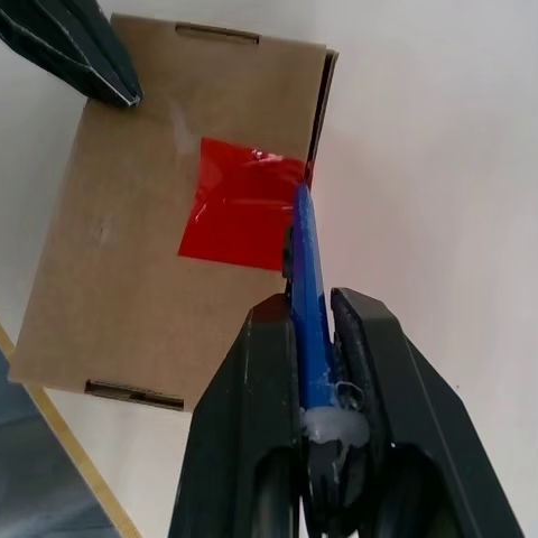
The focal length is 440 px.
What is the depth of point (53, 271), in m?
0.14
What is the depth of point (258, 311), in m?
0.08
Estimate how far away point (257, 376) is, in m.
0.07
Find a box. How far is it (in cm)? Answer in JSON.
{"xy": [130, 319], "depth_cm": 13.7}
